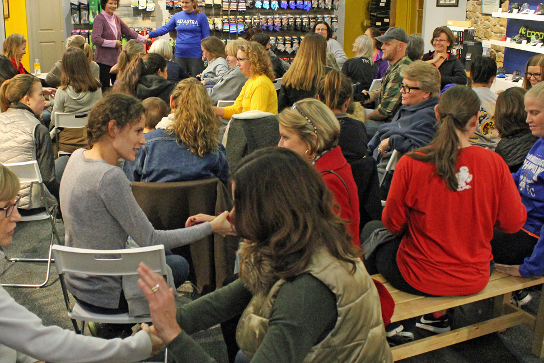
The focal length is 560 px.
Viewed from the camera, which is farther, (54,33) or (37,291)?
(54,33)

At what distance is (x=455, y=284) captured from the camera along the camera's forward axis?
99.0 inches

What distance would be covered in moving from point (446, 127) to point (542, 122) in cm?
79

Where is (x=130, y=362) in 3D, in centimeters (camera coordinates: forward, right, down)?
(173, -45, 57)

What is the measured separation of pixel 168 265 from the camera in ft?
8.43

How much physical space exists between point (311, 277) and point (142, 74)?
4.09 meters

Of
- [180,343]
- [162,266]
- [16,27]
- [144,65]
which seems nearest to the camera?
[180,343]

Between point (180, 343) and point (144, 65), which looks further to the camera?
point (144, 65)

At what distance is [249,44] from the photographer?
4.79m

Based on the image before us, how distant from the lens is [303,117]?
256 cm

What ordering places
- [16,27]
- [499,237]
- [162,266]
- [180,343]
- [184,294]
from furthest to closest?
[16,27]
[184,294]
[499,237]
[162,266]
[180,343]

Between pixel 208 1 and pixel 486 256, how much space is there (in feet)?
28.4

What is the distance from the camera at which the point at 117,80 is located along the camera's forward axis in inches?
206

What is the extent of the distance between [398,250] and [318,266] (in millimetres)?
1360

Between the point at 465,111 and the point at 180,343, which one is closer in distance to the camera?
the point at 180,343

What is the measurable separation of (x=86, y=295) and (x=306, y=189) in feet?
4.50

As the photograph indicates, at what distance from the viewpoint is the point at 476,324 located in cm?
281

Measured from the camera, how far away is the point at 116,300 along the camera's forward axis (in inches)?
92.5

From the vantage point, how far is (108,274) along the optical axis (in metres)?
2.22

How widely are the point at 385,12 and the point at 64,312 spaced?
10.5 m

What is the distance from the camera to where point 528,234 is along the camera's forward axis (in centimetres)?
289

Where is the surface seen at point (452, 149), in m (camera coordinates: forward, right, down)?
(2.36, 0.75, -0.13)

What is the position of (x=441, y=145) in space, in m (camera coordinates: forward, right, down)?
(2.38, 0.71, -0.15)
